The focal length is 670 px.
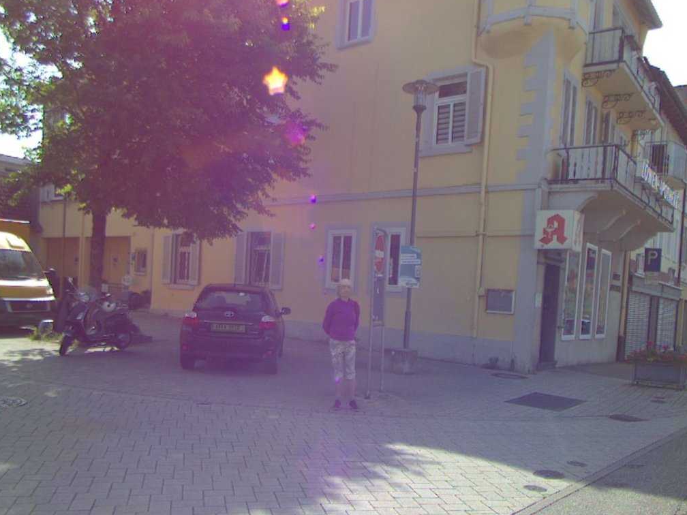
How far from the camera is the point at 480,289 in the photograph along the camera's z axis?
15664 mm

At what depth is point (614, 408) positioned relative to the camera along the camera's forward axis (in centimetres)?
1069

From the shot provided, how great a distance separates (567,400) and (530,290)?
4.39m

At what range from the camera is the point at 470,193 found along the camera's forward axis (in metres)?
16.1

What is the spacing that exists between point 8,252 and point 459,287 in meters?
11.9

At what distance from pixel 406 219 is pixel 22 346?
8172mm

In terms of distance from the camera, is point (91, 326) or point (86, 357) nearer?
point (86, 357)

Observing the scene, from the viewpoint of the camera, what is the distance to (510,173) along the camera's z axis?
1542 cm

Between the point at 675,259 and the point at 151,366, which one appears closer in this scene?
the point at 151,366

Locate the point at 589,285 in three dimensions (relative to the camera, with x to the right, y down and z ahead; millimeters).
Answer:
(6921, 772, 19087)

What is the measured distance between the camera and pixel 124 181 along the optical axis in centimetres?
1360

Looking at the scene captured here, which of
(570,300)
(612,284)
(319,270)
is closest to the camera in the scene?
(570,300)

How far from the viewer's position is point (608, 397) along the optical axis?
11.7 metres

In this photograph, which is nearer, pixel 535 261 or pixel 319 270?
pixel 535 261

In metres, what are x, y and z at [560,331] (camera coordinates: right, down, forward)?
(5.52, 1.81, 17.11)

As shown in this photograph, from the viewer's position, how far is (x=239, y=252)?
2096 cm

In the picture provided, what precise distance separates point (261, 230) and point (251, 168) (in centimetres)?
983

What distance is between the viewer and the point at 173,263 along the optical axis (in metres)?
23.6

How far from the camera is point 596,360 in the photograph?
18.3 meters

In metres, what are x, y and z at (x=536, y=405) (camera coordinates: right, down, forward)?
(2.94, 2.19, 10.19)

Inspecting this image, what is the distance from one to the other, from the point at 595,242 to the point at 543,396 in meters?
9.46

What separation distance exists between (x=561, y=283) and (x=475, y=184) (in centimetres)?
331

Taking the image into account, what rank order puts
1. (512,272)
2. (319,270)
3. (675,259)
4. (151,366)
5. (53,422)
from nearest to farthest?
(53,422), (151,366), (512,272), (319,270), (675,259)
